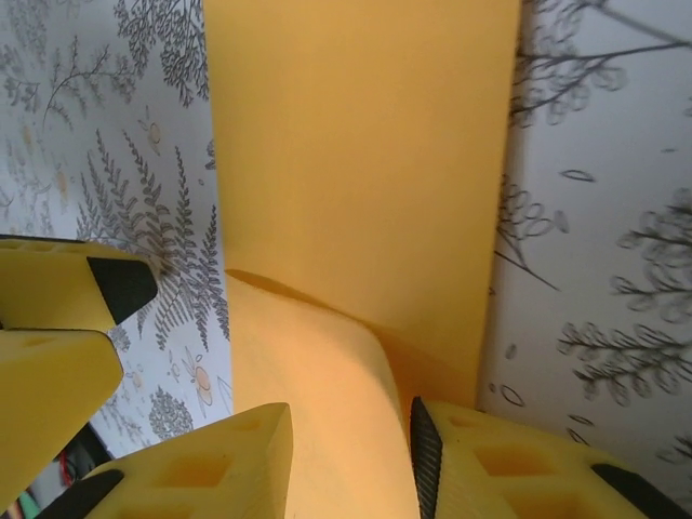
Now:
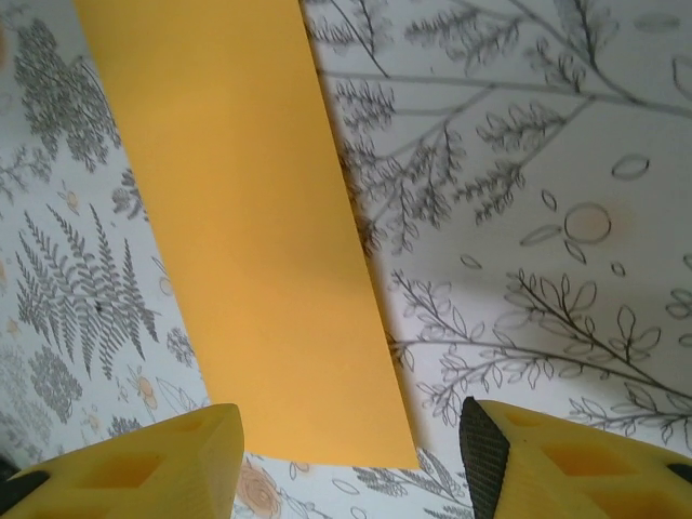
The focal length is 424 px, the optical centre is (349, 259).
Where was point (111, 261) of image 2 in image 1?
[190, 225]
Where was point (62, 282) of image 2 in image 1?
[126, 226]
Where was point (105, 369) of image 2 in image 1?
[159, 337]
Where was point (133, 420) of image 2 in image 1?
[181, 402]
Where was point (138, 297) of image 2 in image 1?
[215, 281]
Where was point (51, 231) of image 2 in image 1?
[123, 164]
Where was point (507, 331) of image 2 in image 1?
out of view
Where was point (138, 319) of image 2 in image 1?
[210, 305]
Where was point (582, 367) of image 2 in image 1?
out of view
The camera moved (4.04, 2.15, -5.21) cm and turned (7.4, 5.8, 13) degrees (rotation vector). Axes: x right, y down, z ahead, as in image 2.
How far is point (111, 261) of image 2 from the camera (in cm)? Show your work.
In image 1: (190, 225)
Lens distortion: small
Corrected for the turn = (190, 225) rotated by (-7.4, -5.8, -13) degrees = (141, 323)
Shift in y = 323 − 261 = 62 px
Pixels from centre = 323 − 259 = 64 px
Depth = (focal length × move down − pixels from centre × move ahead) / shift = (424 × 2.15 − 64 × (-5.21)) / 62 = (911.6 − (-333.44)) / 62 = 1245.04 / 62 = 20.1 cm
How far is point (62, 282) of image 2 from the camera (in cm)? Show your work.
In image 1: (126, 226)
Lens distortion: small
Corrected for the turn = (126, 226) rotated by (-7.4, -5.8, -13) degrees = (71, 340)
Shift in y = 340 − 282 = 58 px
Pixels from centre = 340 − 259 = 81 px
Depth = (focal length × move down − pixels from centre × move ahead) / shift = (424 × 2.15 − 81 × (-5.21)) / 58 = (911.6 − (-422.01)) / 58 = 1333.61 / 58 = 23.0 cm
